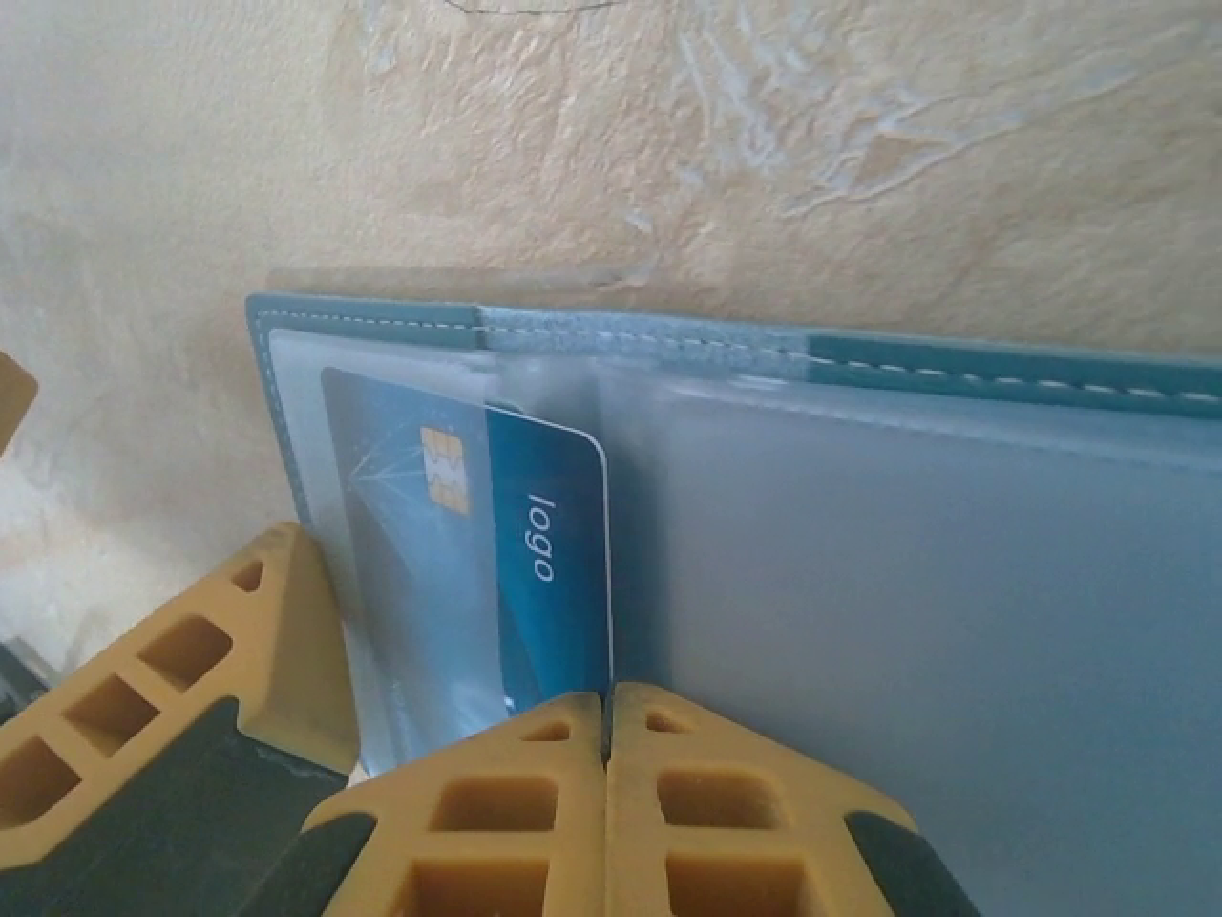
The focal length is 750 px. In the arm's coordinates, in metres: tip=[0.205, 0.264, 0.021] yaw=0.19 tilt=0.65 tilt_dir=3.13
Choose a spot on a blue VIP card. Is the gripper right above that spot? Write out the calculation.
Blue VIP card: at (472, 501)
Spot straight below the gripper: (648, 692)
Offset right in the image ~ -0.027 m
Offset up in the image ~ 0.022 m
Image right, in the arm's axes = (cos(yaw), sin(yaw)) = (cos(0.19), sin(0.19)) = (0.982, 0.189)
Image up, in the arm's axes = (-sin(yaw), cos(yaw)) = (-0.189, 0.982)
Move = offset right * image right + offset up * image up = -0.027 * (0.982, 0.189) + 0.022 * (-0.189, 0.982) = (-0.031, 0.017) m
Target = tip + move = (0.205, 0.264) + (-0.031, 0.017) = (0.174, 0.281) m
Distance to move = sqrt((-0.031)**2 + 0.017**2) = 0.035 m
Lined up (within 0.02 m)? 0.035 >= 0.02, so no
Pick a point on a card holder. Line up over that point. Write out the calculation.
Card holder: at (957, 593)
Spot straight below the gripper: (648, 692)
Offset right in the image ~ 0.035 m
Offset up in the image ~ 0.027 m
Image right, in the arm's axes = (cos(yaw), sin(yaw)) = (cos(0.19), sin(0.19)) = (0.982, 0.189)
Image up, in the arm's axes = (-sin(yaw), cos(yaw)) = (-0.189, 0.982)
Move = offset right * image right + offset up * image up = 0.035 * (0.982, 0.189) + 0.027 * (-0.189, 0.982) = (0.029, 0.033) m
Target = tip + move = (0.205, 0.264) + (0.029, 0.033) = (0.234, 0.297) m
Distance to move = sqrt(0.029**2 + 0.033**2) = 0.044 m
Lined up to begin with (within 0.02 m)? 0.044 >= 0.02, so no
